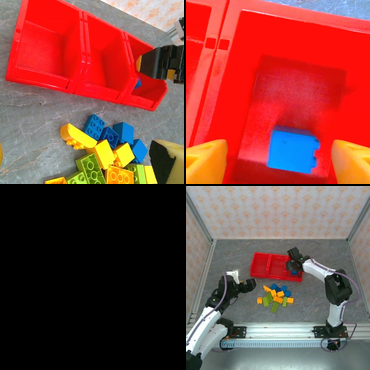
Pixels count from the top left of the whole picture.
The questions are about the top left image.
Operator: Determine the left-right offset of the bright red three-compartment plastic tray @ (44, 78) from the fingertips.
Robot: 5.1 centimetres left
Operator: Would the hand remain short of the bright red three-compartment plastic tray @ (44, 78) following a 8 centimetres forward move along its axis? Write 1 for yes and 0 for no.
Robot: 1
